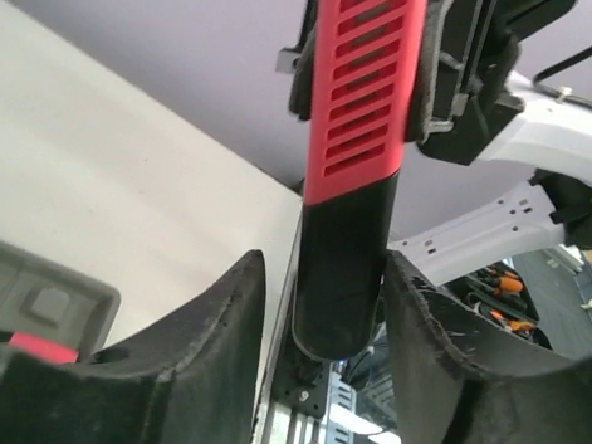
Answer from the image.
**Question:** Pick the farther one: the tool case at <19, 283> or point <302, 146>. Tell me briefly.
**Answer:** It's point <302, 146>.

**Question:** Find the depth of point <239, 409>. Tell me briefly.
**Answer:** Looks like 107 millimetres.

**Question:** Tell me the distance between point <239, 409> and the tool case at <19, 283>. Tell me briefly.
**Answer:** That's roughly 417 millimetres.

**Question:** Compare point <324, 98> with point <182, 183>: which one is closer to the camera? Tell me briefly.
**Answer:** point <324, 98>

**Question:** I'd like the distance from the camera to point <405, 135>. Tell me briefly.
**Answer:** Point <405, 135> sits about 117 millimetres away.

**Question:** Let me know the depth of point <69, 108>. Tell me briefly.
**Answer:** Looks like 620 millimetres.

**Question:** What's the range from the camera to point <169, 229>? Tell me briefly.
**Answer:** That's 603 millimetres.

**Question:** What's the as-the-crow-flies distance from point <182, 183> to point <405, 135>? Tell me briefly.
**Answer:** ~576 millimetres

